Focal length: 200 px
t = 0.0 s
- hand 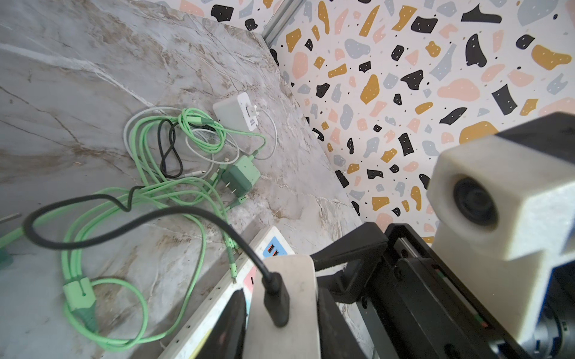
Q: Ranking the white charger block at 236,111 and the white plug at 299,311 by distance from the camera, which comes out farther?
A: The white charger block is deeper.
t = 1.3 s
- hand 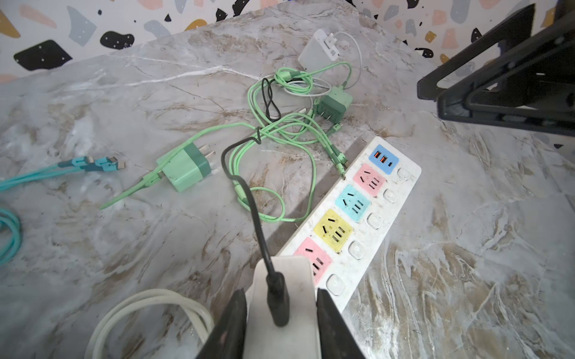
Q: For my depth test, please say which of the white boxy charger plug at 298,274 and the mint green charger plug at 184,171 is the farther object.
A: Looks like the mint green charger plug.
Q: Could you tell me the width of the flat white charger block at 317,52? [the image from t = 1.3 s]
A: About 5.5 cm.
